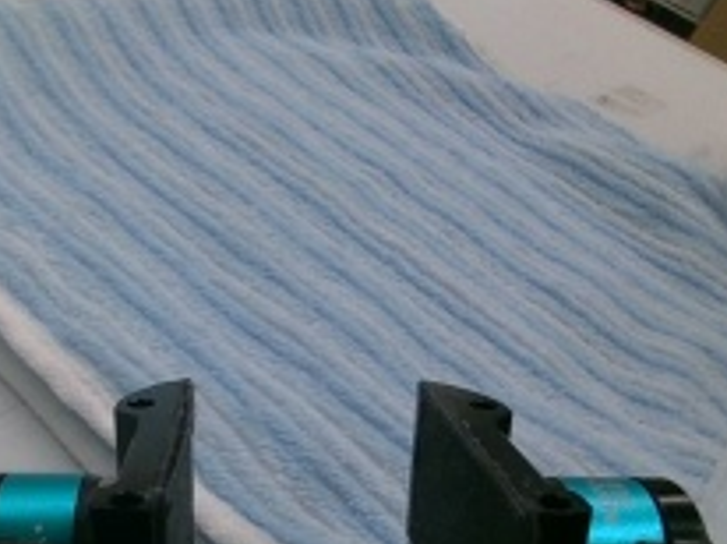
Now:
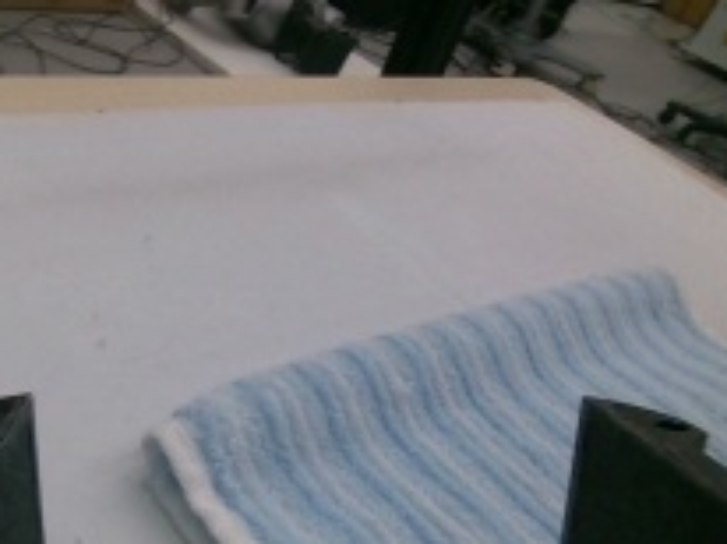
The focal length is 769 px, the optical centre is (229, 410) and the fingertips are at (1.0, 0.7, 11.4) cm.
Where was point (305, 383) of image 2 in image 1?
out of view
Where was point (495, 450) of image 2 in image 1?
[179, 128]
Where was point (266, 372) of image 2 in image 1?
out of view
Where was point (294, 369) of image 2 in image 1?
out of view
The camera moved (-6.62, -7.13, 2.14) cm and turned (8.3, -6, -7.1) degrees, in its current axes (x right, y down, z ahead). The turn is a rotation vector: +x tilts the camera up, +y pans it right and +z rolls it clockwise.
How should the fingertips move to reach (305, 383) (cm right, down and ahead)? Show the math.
Match in image 1: out of view, so can't triangulate
Estimated depth ≈ 21.3 cm
Right of the camera = (x − centre x) × depth ÷ focal length = (305 − 229) × 21.3 ÷ 769 = 2.1 cm
Down from the camera = (y − centre y) × depth ÷ focal length = (383 − 410) × 21.3 ÷ 769 = -0.7 cm
Offset = (right, down, depth) − fingertips = (2.1, -0.7, 21.3) − (1.0, 0.7, 11.4) = (1.1, -1.4, 9.9) cm
Would closing now pinch that exact spot? no
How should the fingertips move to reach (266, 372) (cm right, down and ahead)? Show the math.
Match in image 1: out of view, so can't triangulate
Estimated depth ≈ 20.8 cm
Right of the camera = (x − centre x) × depth ÷ focal length = (266 − 229) × 20.8 ÷ 769 = 1.0 cm
Down from the camera = (y − centre y) × depth ÷ focal length = (372 − 410) × 20.8 ÷ 769 = -1.0 cm
Offset = (right, down, depth) − fingertips = (1.0, -1.0, 20.8) − (1.0, 0.7, 11.4) = (0.0, -1.7, 9.4) cm
Would closing now pinch that exact spot? no
